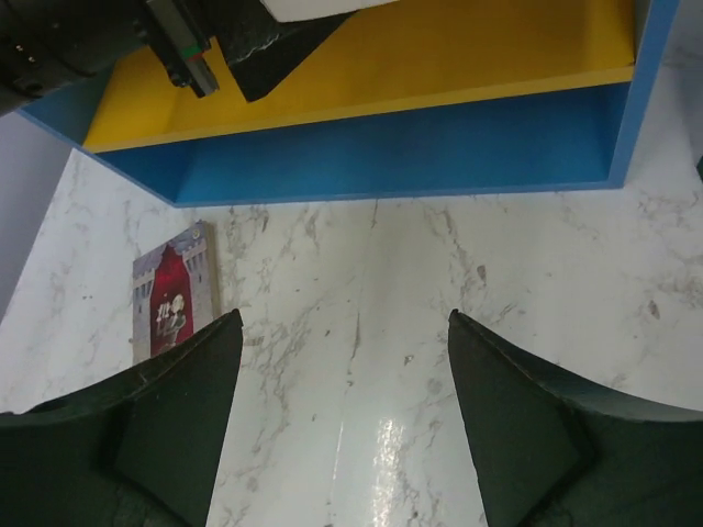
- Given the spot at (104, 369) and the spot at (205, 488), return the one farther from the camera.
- The spot at (104, 369).
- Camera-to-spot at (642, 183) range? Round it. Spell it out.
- Thirty-five centimetres.
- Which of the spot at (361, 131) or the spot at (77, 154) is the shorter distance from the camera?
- The spot at (361, 131).
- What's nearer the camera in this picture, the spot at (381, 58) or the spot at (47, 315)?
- The spot at (381, 58).
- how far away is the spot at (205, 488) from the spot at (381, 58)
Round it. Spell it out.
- Thirty centimetres.
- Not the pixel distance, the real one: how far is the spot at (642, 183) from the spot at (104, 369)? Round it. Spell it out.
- Sixty centimetres.
